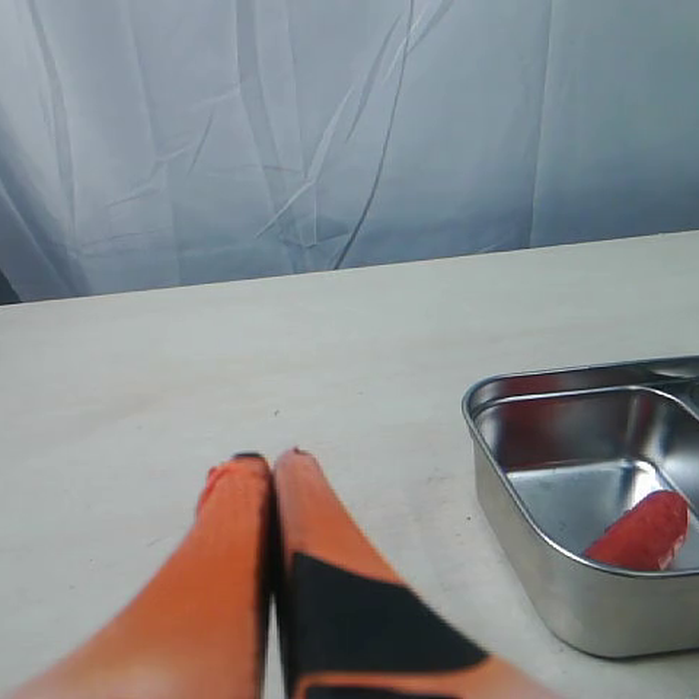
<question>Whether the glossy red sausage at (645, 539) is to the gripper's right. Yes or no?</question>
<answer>yes</answer>
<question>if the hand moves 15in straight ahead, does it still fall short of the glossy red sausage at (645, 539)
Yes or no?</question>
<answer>no</answer>
